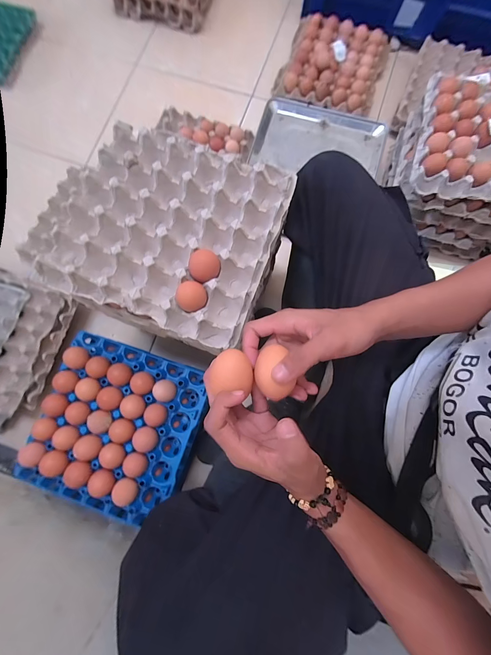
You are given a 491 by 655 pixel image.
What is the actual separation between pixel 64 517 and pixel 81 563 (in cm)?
12.7

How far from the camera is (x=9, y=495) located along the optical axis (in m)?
0.527

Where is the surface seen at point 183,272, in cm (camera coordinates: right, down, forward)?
(-8.6, -7.6, 38.0)

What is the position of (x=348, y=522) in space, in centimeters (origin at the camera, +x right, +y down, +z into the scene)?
(9.7, 18.4, 25.9)

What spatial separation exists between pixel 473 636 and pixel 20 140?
1349 millimetres

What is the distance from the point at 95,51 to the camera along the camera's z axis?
3.147 feet

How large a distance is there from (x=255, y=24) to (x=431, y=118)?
2.598 ft

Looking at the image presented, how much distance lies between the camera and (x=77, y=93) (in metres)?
0.967

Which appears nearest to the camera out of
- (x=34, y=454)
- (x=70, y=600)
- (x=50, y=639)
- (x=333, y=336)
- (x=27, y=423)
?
(x=333, y=336)

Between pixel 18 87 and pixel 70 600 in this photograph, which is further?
pixel 18 87

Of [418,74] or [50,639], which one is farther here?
[418,74]

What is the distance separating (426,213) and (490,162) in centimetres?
13.1

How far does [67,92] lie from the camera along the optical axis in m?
0.955

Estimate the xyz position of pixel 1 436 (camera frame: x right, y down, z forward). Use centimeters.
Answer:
(-61.5, 27.4, 69.0)

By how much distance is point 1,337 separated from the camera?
62.4 cm

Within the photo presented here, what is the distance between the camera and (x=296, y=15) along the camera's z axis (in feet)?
2.990

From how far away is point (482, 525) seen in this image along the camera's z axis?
8.10 inches

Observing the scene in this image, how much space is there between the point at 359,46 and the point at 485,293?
0.986 metres

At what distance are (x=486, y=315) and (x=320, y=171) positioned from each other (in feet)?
1.028

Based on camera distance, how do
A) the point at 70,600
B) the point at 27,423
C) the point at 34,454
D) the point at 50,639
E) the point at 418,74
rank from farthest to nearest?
the point at 418,74 → the point at 27,423 → the point at 34,454 → the point at 70,600 → the point at 50,639

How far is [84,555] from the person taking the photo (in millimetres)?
449

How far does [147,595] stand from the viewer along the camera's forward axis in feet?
1.036

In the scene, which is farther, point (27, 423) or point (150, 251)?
point (27, 423)
